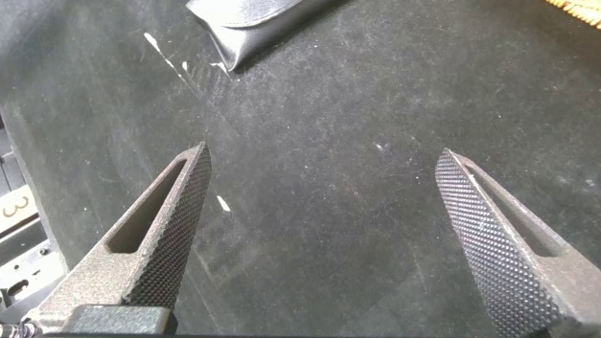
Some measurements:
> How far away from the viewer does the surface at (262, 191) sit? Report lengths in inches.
10.0 in, roughly.
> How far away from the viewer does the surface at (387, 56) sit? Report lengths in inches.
9.3 in, roughly.
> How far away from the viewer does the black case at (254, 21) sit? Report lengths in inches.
10.1 in, roughly.
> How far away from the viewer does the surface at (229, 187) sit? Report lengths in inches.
10.5 in, roughly.
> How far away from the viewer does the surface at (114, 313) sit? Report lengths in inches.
2.7 in, roughly.
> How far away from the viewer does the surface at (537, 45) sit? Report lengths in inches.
7.9 in, roughly.
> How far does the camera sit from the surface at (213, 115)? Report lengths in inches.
The depth is 11.3 in.
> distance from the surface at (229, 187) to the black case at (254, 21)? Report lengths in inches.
Straight line: 5.5 in.
